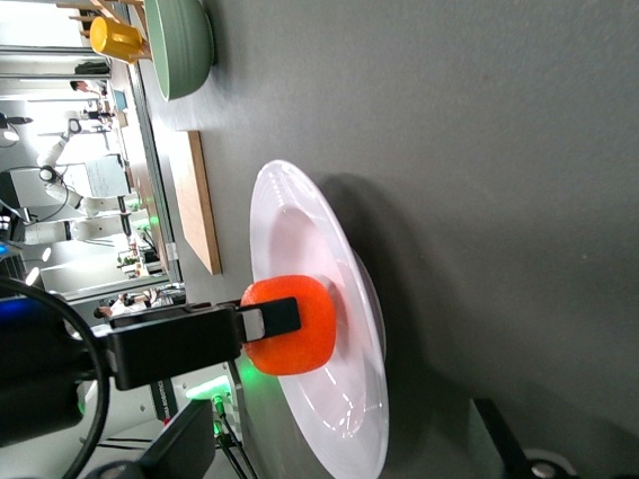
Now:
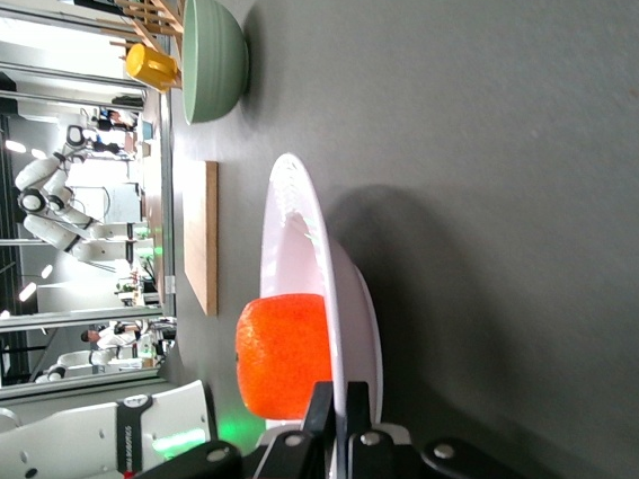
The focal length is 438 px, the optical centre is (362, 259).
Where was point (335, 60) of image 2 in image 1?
[288, 38]
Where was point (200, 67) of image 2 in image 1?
[168, 48]
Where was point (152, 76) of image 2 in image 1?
[118, 48]
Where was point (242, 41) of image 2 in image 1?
[203, 14]
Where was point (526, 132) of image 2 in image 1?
[429, 104]
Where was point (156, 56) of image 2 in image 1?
[118, 29]
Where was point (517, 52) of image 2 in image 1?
[417, 42]
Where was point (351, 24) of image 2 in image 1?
[296, 7]
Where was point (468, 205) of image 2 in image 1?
[399, 161]
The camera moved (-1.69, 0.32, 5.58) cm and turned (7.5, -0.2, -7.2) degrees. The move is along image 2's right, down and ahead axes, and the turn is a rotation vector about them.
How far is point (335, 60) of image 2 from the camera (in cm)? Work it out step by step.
Same point in image 1: (288, 38)
Lens distortion: small
Corrected for the turn = (288, 38) rotated by (-7.5, 0.2, 7.2) degrees = (317, 99)
Parallax in y = 99 - 60 = 39 px
Pixels from centre = 99 - 259 = -160 px
Depth = (focal length * move down - pixels from centre * move ahead) / parallax = (438 * 0.32 - (-160) * 5.58) / 39 = (140.16 - (-892.8)) / 39 = 1032.96 / 39 = 26.5 cm
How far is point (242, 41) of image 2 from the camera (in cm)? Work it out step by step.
Same point in image 1: (203, 14)
Lens distortion: small
Corrected for the turn = (203, 14) rotated by (-7.5, 0.2, 7.2) degrees = (241, 68)
Parallax in y = 68 - 41 = 27 px
Pixels from centre = 68 - 259 = -191 px
Depth = (focal length * move down - pixels from centre * move ahead) / parallax = (438 * 0.32 - (-191) * 5.58) / 27 = (140.16 - (-1065.78)) / 27 = 1205.94 / 27 = 44.7 cm
